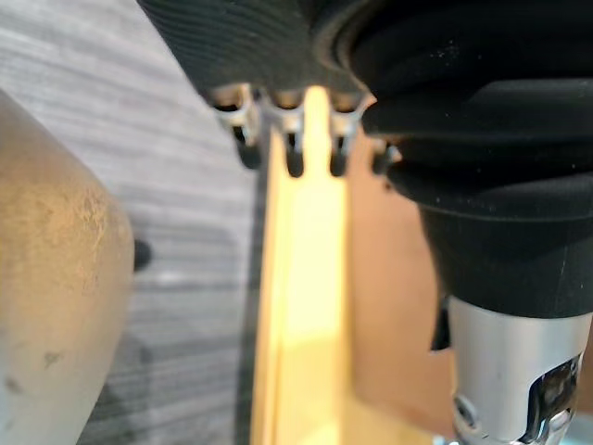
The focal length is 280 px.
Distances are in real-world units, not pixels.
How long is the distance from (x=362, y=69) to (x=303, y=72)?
0.031m

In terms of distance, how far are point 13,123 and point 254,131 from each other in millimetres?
96

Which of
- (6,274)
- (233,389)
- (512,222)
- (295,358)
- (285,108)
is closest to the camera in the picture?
(512,222)

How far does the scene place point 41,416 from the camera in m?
0.096

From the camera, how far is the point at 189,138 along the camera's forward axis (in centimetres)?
58.3

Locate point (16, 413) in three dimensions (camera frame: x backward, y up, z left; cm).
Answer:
(-8.8, -5.9, 9.3)

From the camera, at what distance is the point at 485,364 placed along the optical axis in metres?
0.066

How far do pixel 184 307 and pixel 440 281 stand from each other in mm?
561

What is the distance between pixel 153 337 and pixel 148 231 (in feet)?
0.636

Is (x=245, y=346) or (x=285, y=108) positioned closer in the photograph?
(x=285, y=108)

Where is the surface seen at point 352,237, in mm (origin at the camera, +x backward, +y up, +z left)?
(-550, -12, -95)

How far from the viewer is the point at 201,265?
1.879 feet

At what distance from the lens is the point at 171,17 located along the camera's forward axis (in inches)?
2.75

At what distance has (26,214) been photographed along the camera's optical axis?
95mm

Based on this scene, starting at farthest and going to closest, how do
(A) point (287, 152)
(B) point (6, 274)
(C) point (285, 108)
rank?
(A) point (287, 152) > (C) point (285, 108) > (B) point (6, 274)

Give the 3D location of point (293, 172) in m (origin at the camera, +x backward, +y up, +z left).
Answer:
(-0.180, 0.038, 0.007)

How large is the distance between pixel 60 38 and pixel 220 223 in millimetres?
411

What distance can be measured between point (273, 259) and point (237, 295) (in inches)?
7.42

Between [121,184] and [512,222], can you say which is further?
[121,184]

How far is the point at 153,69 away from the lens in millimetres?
553

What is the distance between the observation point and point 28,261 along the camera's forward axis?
94 millimetres

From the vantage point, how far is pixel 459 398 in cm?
7.5

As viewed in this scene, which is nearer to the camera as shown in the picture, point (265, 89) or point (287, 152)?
point (265, 89)
